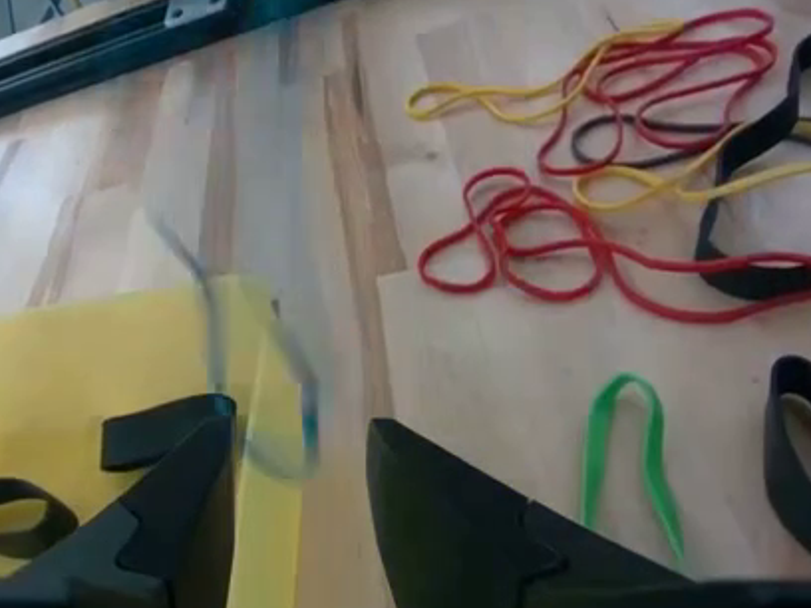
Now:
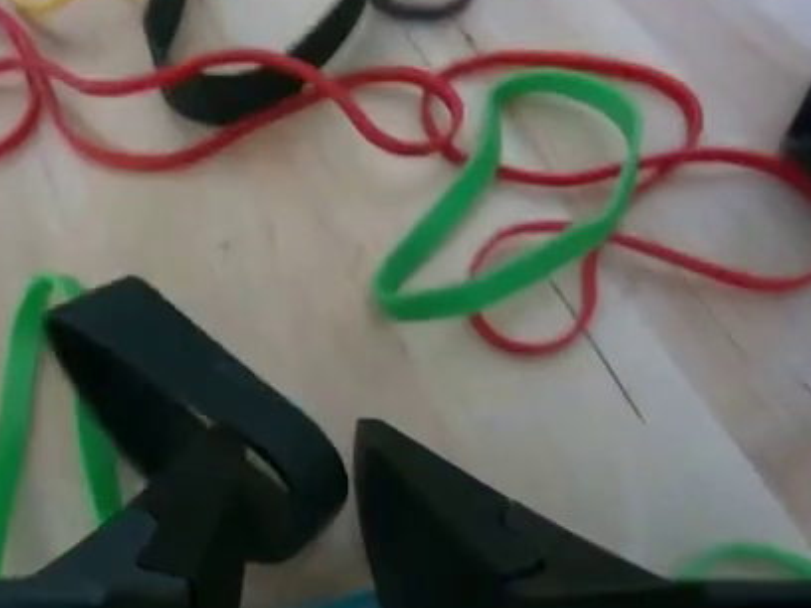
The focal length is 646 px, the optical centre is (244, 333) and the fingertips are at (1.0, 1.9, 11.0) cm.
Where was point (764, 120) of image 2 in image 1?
out of view
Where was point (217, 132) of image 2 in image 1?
[749, 303]
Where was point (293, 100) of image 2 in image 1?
out of view
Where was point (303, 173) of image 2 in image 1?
out of view
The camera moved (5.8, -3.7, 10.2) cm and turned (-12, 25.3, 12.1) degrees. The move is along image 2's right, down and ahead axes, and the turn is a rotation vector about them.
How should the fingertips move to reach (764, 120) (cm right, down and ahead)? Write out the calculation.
Same point in image 1: out of view, so can't triangulate
Depth ≈ 13.7 cm
Right of the camera ≈ 11.2 cm
Down from the camera ≈ -4.6 cm
From the fingertips = (right, down, depth) - fingertips = (11.2, -4.6, 13.7) - (1.0, 1.9, 11.0) = (10.2, -6.5, 2.7) cm
Would closing now pinch that exact spot? no
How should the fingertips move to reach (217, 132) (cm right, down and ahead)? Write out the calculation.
Same point in image 1: (749, 303)
Lens distortion: small
With the camera's turn undone = (749, 303) rotated by (12, -25.3, -12.1) degrees = (375, 120)
Disparity in x = 375 - 217 = 158 px
Pixels from centre = 375 - 244 = 131 px
Depth = (focal length × move right - pixels from centre × move ahead) / disparity = (646 × 5.8 - 131 × 10.2) / 158 = (3746.8 - 1336.2) / 158 = 2410.6 / 158 = 15.3 cm
Right of the camera = (x - centre x) × depth / focal length = (217 - 244) × 15.3 / 646 = -0.6 cm
Down from the camera = (y - centre y) × depth / focal length = (132 - 333) × 15.3 / 646 = -4.8 cm
From the fingertips = (right, down, depth) - fingertips = (-0.6, -4.8, 15.3) - (1.0, 1.9, 11.0) = (-1.6, -6.7, 4.3) cm
Would closing now pinch that exact spot? no
